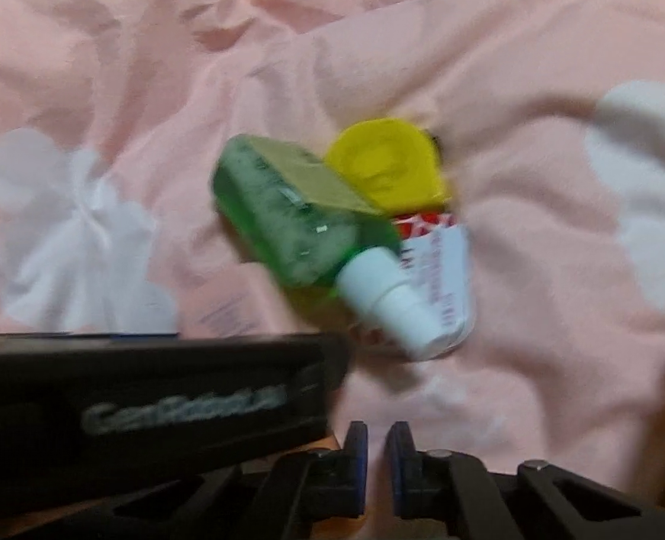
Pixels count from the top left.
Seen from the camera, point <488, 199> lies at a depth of 179 mm.
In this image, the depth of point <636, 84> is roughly 155 mm.
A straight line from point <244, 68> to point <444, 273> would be 171 mm long.
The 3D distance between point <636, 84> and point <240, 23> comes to 226 mm.
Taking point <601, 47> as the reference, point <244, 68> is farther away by 70 mm.
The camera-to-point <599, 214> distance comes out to 160 mm.
